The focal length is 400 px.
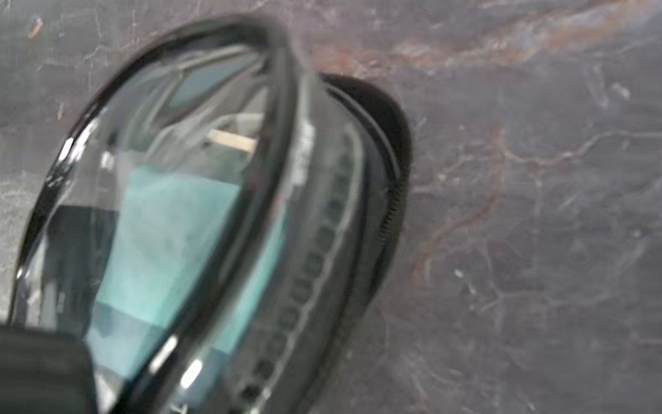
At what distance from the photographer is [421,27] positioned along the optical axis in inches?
5.02

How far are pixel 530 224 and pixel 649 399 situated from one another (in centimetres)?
4.2

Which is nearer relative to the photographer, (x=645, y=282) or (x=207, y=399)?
(x=207, y=399)

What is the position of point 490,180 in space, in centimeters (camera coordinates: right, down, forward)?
(4.0, -0.7, 12.1)

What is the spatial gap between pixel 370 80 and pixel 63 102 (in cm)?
11.7

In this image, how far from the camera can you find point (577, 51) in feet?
0.403

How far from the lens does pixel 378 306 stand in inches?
4.74

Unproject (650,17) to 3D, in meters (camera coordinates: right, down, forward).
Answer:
(0.075, -0.043, 0.122)

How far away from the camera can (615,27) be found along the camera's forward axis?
0.122 m

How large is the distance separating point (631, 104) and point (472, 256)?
5.0 cm

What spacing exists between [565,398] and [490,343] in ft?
0.060

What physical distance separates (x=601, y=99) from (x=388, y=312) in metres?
0.072

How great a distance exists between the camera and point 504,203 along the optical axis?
12.0 centimetres

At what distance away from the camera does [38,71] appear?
5.63 inches

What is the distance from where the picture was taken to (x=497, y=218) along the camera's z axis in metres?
0.120

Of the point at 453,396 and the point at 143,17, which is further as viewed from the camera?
the point at 143,17

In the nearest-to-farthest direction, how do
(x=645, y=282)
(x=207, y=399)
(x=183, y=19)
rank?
(x=207, y=399) → (x=645, y=282) → (x=183, y=19)

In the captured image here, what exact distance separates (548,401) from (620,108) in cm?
6.9

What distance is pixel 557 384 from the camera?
0.115 meters

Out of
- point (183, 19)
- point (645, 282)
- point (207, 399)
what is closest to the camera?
point (207, 399)

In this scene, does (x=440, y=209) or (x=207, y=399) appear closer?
(x=207, y=399)

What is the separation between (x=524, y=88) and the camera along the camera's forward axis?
0.403 feet

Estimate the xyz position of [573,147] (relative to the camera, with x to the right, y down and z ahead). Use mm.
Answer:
(58, -14, 120)
